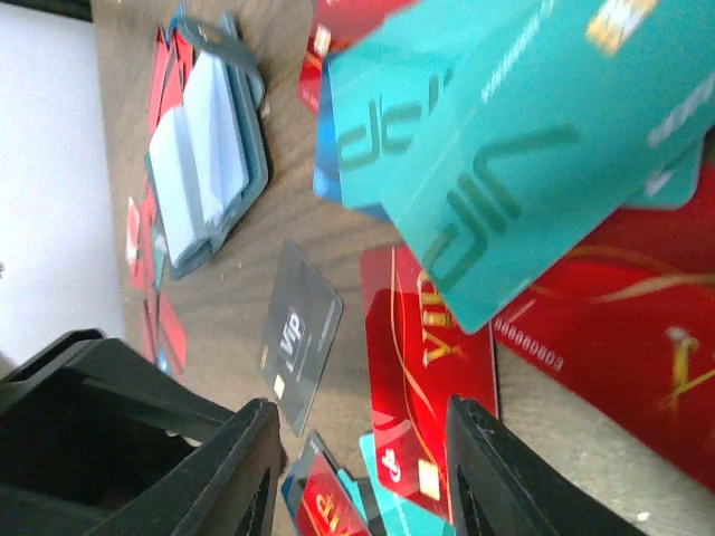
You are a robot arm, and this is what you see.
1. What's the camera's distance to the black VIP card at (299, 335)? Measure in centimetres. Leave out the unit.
20
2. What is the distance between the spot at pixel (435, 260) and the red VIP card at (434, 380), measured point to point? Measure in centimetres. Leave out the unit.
4
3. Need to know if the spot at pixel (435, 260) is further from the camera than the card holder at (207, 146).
No
